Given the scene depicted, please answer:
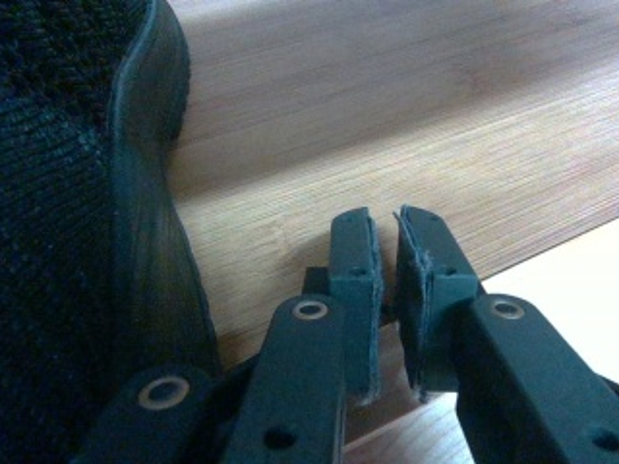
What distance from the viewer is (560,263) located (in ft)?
0.354

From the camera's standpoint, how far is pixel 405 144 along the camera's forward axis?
133mm

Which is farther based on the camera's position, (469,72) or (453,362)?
(469,72)

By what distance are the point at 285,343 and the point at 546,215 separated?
9.3 centimetres

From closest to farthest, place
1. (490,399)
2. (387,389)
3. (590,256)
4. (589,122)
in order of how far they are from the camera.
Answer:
(490,399) < (387,389) < (590,256) < (589,122)

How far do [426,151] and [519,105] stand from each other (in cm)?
4.1

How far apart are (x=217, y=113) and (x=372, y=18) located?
7.9cm

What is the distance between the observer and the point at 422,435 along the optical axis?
0.083 m

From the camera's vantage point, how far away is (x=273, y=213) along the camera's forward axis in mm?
122

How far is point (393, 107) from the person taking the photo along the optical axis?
0.467ft

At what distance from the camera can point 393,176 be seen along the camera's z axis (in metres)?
0.126

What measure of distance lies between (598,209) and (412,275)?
76mm

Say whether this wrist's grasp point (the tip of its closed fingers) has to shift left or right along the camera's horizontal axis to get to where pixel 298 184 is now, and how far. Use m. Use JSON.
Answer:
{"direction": "left", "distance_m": 0.023}

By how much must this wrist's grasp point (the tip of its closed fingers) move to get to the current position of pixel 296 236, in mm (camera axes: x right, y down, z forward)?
(-23, -5, 6)

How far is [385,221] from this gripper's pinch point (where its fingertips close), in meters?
0.010

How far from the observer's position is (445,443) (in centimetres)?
8.3

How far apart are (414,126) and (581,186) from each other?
5.5 cm

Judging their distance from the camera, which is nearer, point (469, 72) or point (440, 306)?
point (440, 306)

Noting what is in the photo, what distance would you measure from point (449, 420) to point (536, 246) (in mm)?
57

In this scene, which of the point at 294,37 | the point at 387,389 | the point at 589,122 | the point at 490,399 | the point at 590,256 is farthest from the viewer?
the point at 294,37

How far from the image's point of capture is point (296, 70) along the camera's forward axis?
155 mm

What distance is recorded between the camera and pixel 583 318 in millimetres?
101

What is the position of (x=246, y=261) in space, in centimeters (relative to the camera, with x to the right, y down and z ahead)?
(-1.7, 0.8, 11.4)

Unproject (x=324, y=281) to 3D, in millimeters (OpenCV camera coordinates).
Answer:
(3, 10, 82)

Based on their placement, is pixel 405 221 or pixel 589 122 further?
pixel 589 122

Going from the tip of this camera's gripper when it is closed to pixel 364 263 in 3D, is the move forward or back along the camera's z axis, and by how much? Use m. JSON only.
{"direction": "back", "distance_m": 0.034}

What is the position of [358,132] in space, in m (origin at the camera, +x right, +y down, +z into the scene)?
(0.016, -0.033, 0.137)
